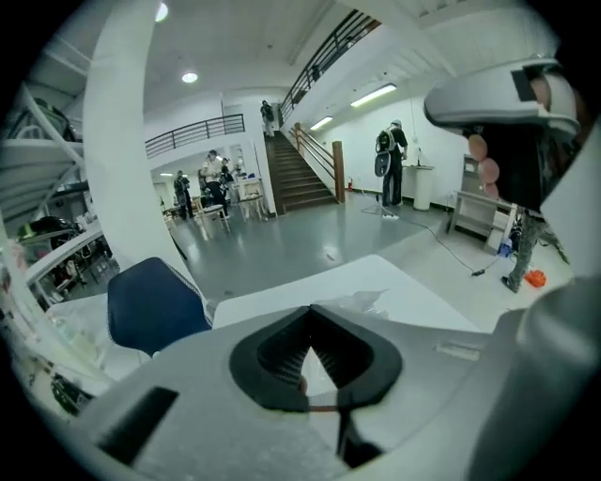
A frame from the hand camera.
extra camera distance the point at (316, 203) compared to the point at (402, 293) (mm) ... 2695
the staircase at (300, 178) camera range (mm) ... 3457
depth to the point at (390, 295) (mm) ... 354
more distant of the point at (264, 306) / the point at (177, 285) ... point at (177, 285)
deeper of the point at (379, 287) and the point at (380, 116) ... point at (380, 116)
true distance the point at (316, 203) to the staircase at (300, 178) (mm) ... 931
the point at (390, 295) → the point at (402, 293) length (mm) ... 39
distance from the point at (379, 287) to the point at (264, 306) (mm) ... 348
